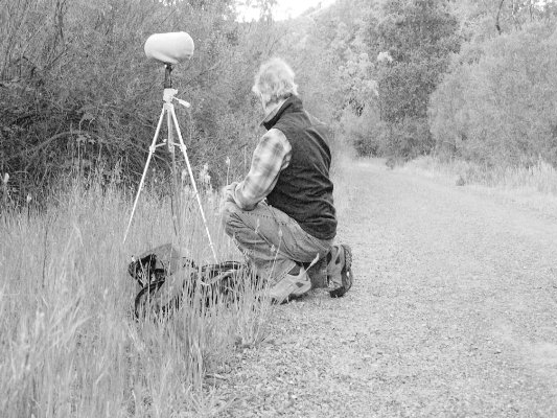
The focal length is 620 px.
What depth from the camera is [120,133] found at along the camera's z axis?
275 inches

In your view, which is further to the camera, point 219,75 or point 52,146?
point 219,75

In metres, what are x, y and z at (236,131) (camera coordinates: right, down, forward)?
(-0.60, -1.11, 8.89)

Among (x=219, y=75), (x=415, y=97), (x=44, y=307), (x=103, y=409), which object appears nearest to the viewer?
(x=103, y=409)

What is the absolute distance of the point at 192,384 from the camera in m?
2.91

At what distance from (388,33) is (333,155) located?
16.2m

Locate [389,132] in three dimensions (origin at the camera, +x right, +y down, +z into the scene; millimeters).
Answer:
(5424, -3761, 30315)

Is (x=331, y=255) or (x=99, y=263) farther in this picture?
(x=331, y=255)

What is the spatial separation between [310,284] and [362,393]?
183cm

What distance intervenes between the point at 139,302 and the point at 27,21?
12.4 feet

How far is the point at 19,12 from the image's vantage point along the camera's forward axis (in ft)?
19.0

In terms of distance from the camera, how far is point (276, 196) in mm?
4915

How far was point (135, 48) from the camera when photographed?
6.86m

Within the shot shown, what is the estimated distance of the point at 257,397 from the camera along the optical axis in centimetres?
305

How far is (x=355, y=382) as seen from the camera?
10.8ft

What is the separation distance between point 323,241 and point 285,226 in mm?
337

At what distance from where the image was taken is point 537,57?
15.3 meters

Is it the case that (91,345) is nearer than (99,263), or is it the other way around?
(91,345)

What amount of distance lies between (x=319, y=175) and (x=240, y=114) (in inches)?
199

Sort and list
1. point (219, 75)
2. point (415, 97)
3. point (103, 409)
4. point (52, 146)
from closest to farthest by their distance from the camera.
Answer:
1. point (103, 409)
2. point (52, 146)
3. point (219, 75)
4. point (415, 97)

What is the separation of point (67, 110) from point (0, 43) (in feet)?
3.41

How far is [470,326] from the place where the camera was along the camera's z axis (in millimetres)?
4270

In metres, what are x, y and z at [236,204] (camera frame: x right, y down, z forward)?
(-0.33, -0.04, 4.96)
